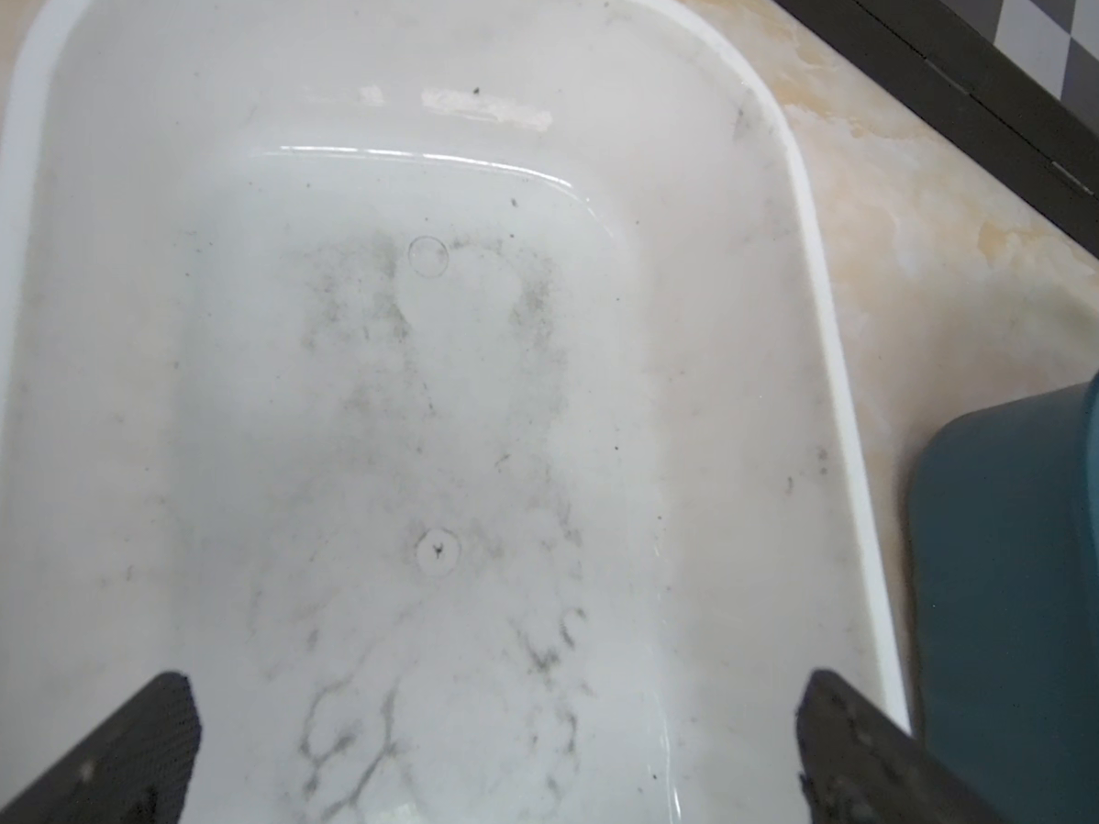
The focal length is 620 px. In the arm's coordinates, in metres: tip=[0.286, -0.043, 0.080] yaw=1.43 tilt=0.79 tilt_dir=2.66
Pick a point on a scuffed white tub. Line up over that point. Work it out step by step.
Scuffed white tub: pixel (407, 439)
Spot straight below the gripper: (416, 642)
Gap right in the picture: about -0.004 m
Gap up in the picture: about 0.049 m
Picture right, in the arm's axes = (cos(yaw), sin(yaw)) = (cos(1.43), sin(1.43)) = (0.140, 0.990)
Picture up, in the arm's axes = (-sin(yaw), cos(yaw)) = (-0.990, 0.140)
Move = gap right * picture right + gap up * picture up = -0.004 * (0.140, 0.990) + 0.049 * (-0.990, 0.140) = (-0.049, 0.003) m
Goal = tip + move = (0.286, -0.043) + (-0.049, 0.003) = (0.237, -0.040) m
Distance to move = sqrt((-0.049)^2 + 0.003^2) = 0.049 m
Lined up to begin with (within 0.02 m)? 0.049 >= 0.02, so no
